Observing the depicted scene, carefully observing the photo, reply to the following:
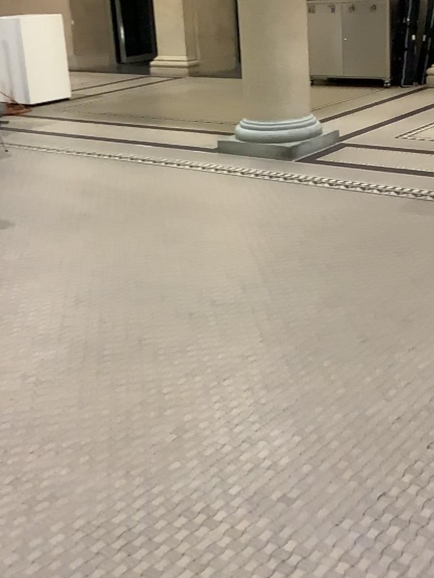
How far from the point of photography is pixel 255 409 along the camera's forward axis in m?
3.05

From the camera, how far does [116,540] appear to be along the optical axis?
2.44 m

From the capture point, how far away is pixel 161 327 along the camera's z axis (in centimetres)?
375

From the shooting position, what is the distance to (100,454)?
9.36 feet

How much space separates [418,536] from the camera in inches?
92.5

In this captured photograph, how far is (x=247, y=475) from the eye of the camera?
2.68 metres

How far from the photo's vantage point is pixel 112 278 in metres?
4.32

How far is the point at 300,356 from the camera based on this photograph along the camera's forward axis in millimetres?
3403

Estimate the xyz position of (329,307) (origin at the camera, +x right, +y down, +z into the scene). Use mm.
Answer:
(492, 81, 3824)

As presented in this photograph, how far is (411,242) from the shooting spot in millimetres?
4533

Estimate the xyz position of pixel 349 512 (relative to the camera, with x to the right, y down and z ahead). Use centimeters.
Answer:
(37, 61, 247)
